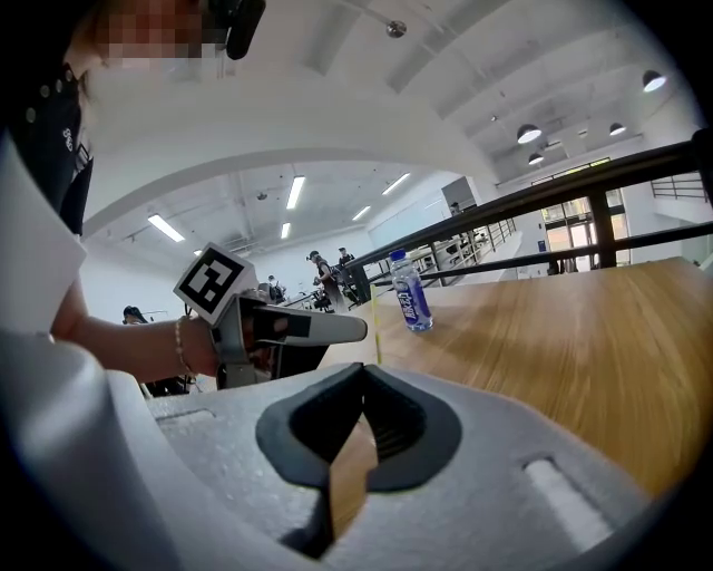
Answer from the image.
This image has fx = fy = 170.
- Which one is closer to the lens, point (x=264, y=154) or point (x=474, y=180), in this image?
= point (x=264, y=154)
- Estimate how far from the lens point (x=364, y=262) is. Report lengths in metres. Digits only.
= 1.24
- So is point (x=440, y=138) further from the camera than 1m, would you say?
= yes
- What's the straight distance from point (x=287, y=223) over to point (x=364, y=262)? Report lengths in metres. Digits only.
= 4.35
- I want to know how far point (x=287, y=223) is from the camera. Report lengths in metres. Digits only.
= 4.67
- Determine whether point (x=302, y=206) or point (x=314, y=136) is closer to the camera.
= point (x=314, y=136)
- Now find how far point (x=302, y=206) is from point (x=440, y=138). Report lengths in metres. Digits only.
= 3.69
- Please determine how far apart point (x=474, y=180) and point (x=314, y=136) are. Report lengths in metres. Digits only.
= 3.98
